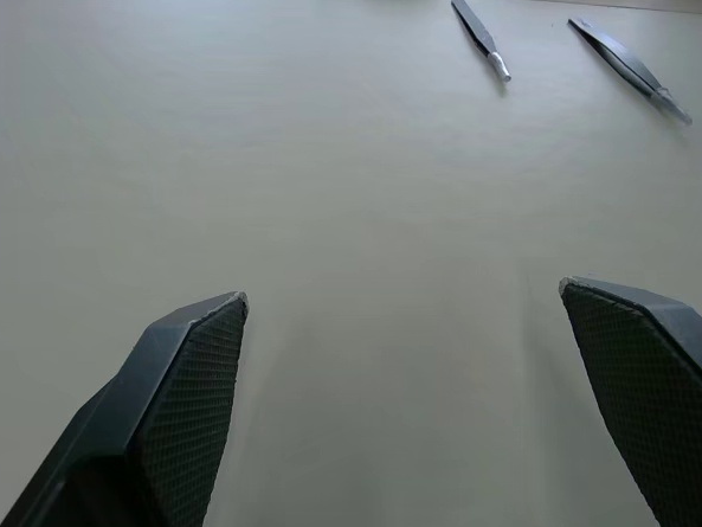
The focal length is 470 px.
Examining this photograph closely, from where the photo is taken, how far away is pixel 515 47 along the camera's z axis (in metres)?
0.238

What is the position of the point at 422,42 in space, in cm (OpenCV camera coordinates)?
(3.8, -11.7, 24.3)

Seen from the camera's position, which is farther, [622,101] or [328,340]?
[622,101]

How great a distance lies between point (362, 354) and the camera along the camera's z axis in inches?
4.43

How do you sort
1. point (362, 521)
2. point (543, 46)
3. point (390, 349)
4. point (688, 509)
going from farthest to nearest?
point (543, 46), point (390, 349), point (362, 521), point (688, 509)

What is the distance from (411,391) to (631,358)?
48mm

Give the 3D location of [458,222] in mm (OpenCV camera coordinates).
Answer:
(34, -13, 145)

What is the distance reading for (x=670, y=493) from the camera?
0.066 meters

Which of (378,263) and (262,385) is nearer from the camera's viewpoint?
(262,385)

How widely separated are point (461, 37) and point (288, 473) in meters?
0.239

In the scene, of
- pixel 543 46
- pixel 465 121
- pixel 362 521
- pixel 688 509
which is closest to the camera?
pixel 688 509

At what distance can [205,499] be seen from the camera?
2.92 inches

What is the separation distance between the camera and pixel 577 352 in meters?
0.112

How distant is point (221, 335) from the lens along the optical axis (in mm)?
87

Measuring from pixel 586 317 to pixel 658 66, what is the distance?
201 mm

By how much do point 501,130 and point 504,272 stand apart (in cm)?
7.6

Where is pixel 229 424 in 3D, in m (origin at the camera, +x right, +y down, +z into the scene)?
(-0.023, 0.030, 0.089)

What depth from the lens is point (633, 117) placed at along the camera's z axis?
0.622ft

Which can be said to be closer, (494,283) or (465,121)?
(494,283)

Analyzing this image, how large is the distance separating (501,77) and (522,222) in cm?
10.2

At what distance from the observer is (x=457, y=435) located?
0.100 meters

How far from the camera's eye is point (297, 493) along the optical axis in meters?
0.084
